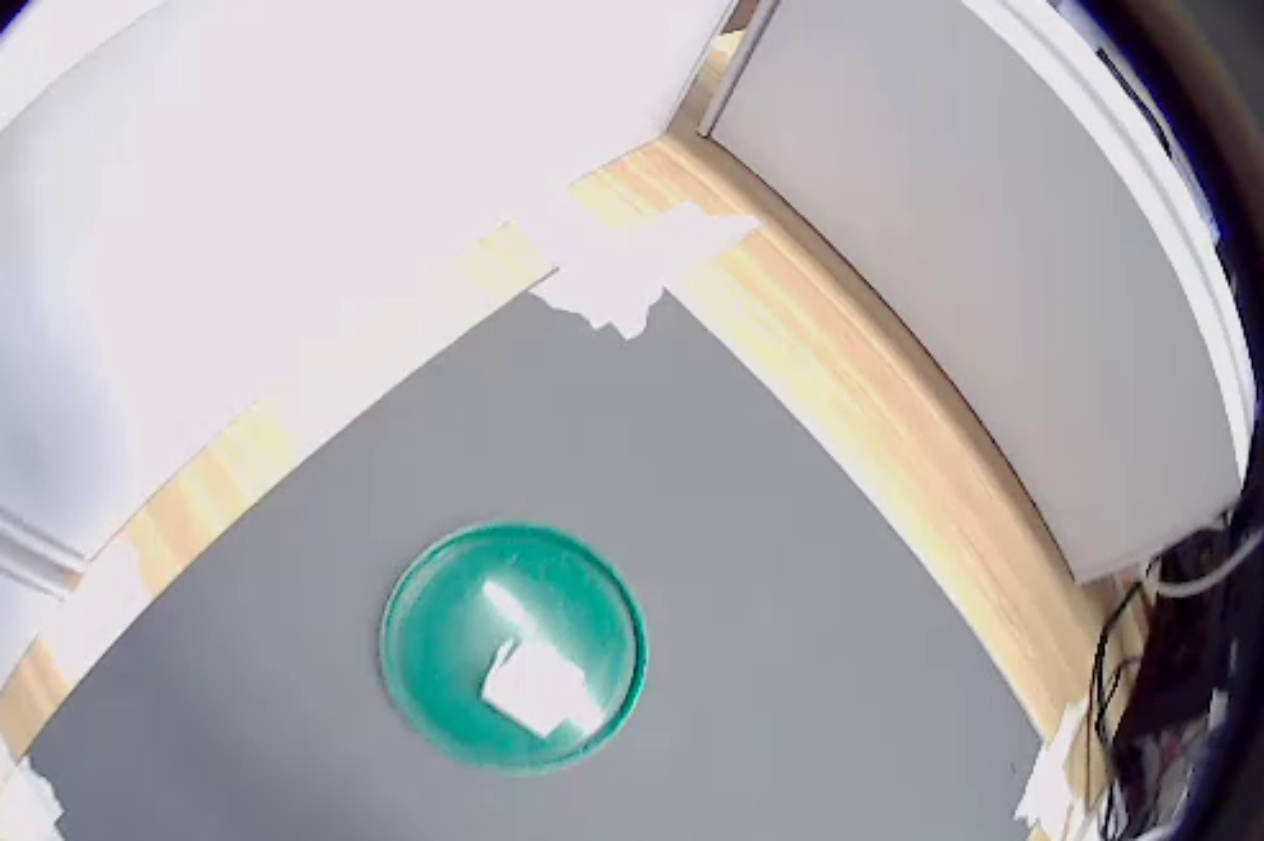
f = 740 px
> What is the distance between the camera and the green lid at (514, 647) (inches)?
Roughly 9.3 inches
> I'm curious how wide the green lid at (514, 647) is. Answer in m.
Roughly 0.088 metres
